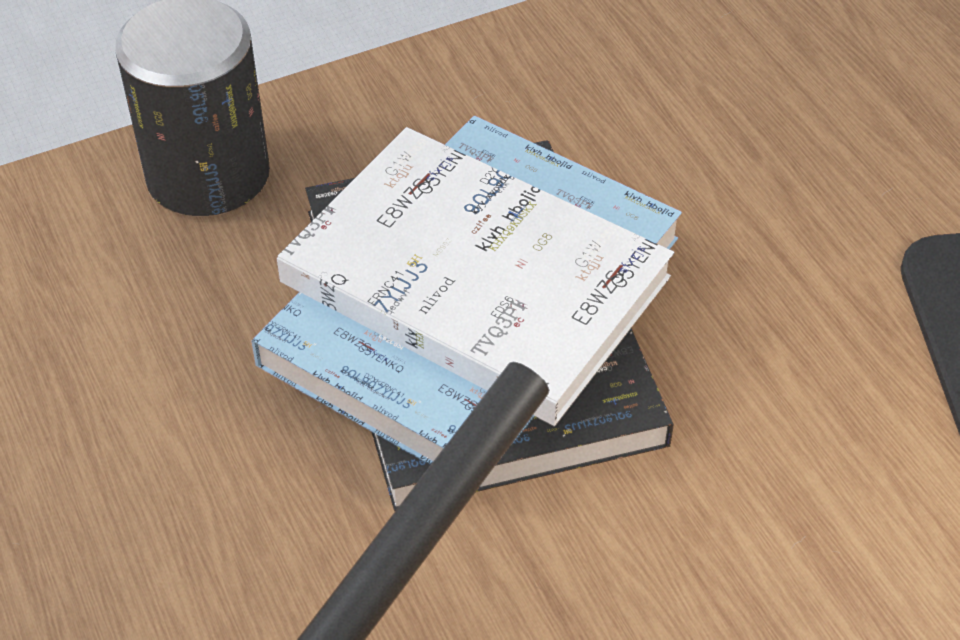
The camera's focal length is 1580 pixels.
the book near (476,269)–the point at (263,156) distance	7.0 in
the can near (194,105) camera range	33.7 in
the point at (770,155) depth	37.9 in
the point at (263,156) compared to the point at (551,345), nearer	the point at (551,345)
